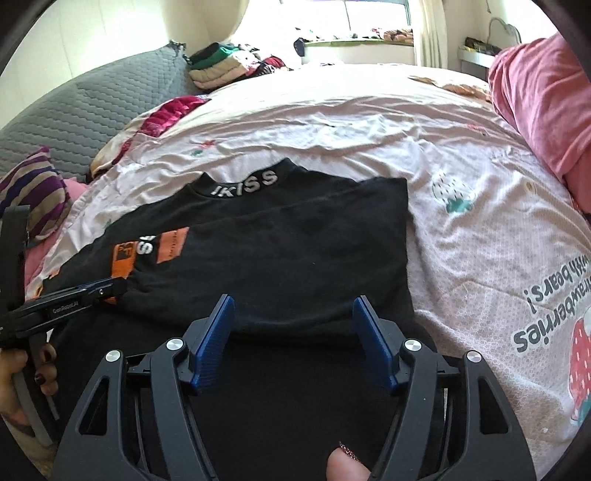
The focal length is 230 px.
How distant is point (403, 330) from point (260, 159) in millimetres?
318

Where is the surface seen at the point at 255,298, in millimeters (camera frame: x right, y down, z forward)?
(-30, 43, 169)

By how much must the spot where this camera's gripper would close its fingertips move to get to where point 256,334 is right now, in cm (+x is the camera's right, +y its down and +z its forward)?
(-2.6, 2.5, 1.3)

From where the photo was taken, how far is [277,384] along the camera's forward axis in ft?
0.39

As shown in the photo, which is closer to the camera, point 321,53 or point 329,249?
point 329,249

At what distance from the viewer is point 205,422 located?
10.4 cm

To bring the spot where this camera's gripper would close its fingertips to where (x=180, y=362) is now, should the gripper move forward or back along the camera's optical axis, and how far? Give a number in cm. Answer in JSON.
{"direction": "back", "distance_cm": 6.3}

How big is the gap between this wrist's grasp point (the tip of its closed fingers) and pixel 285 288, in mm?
42

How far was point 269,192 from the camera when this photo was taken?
0.27 m

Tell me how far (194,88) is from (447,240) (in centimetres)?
201.4

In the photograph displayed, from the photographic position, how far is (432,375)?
55 mm

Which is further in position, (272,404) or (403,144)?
(403,144)

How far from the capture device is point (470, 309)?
12.1 cm

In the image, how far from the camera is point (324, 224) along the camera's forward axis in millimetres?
204

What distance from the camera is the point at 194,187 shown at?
0.31m

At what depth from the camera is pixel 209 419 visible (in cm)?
10.6

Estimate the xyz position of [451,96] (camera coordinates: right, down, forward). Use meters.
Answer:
(0.507, -0.468, 0.477)

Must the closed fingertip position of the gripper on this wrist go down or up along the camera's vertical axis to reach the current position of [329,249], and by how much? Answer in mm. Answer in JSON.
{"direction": "up", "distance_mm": 31}

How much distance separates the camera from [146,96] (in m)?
0.97

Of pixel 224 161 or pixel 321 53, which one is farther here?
pixel 321 53

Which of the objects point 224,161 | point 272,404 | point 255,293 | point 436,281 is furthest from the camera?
point 224,161

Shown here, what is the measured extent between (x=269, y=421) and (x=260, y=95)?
0.99 metres

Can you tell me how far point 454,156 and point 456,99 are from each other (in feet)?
1.48

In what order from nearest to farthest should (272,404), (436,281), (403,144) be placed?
(272,404), (436,281), (403,144)

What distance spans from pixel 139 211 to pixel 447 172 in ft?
1.51

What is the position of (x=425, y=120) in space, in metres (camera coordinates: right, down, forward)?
(0.252, -0.233, 0.335)

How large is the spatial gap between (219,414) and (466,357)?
0.461ft
